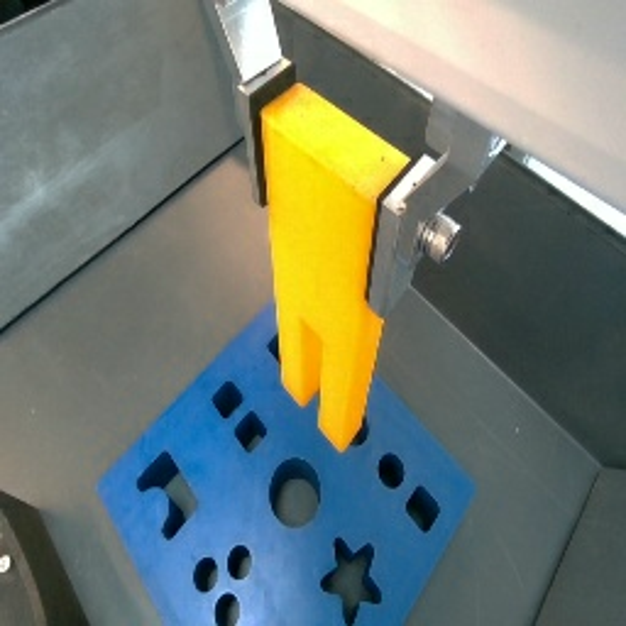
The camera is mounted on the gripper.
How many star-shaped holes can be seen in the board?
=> There is one star-shaped hole.
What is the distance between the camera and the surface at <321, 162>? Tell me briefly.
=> Looks like 11.8 cm.
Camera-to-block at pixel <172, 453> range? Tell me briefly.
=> About 32.6 cm from the camera.
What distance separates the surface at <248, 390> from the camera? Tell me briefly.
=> Its depth is about 35.1 cm.
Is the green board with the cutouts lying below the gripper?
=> It is below the gripper, but it's blue, not green.
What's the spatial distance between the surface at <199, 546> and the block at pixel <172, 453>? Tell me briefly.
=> Approximately 6.4 cm.
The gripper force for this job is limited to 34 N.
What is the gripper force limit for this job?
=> 34 N
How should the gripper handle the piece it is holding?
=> Keep a firm, even grip on its two opposite sides and move it slowly so the prongs don't knock the board.
